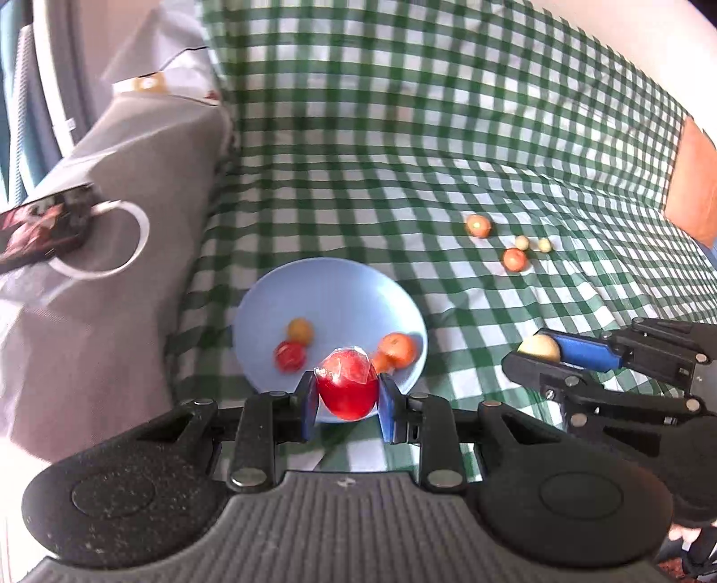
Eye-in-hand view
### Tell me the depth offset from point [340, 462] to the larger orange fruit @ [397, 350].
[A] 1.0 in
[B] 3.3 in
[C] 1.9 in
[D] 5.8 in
C

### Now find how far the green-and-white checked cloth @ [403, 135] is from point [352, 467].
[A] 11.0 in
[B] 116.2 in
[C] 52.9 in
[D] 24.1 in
D

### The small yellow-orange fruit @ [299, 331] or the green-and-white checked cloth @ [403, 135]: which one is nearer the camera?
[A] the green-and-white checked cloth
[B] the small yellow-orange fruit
B

